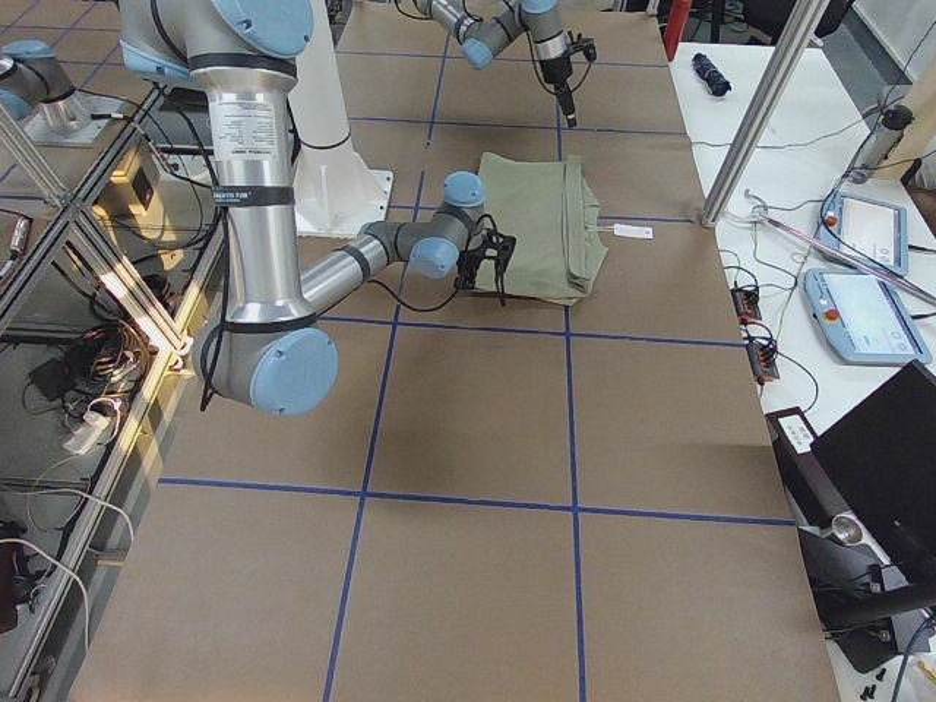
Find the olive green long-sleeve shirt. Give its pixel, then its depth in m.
(549, 208), 1.468 m
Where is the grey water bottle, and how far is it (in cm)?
(894, 122), 157.0 cm
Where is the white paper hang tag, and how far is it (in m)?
(625, 230), 1.430 m
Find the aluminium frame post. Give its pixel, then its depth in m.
(803, 24), 1.015 m
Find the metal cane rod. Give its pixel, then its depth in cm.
(764, 214), 162.2 cm
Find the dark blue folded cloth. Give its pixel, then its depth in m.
(714, 79), 1.977 m
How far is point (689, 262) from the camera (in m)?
1.362
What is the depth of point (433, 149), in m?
1.626
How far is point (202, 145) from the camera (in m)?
0.645
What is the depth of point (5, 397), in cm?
195.5
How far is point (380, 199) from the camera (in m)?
1.464
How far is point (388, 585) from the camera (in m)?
0.928
